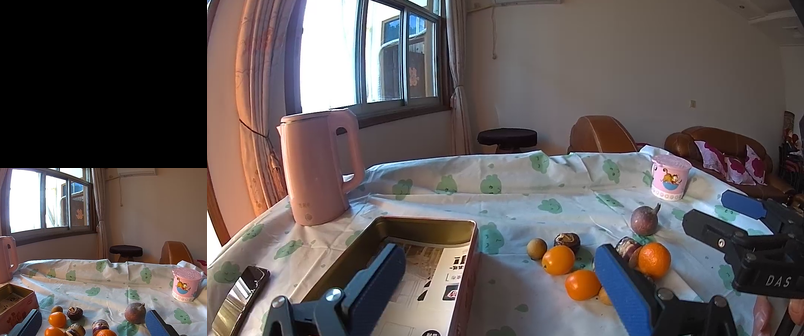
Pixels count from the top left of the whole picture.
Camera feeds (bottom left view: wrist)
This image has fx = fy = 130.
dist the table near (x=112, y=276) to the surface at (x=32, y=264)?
About 381 mm.
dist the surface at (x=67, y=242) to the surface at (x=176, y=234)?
About 1953 mm.
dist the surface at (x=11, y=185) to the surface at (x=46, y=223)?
About 731 mm.
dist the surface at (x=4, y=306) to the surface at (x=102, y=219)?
About 2350 mm.
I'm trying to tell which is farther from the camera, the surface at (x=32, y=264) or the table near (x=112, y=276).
The surface at (x=32, y=264).
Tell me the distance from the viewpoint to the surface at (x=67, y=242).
About 1845 mm.
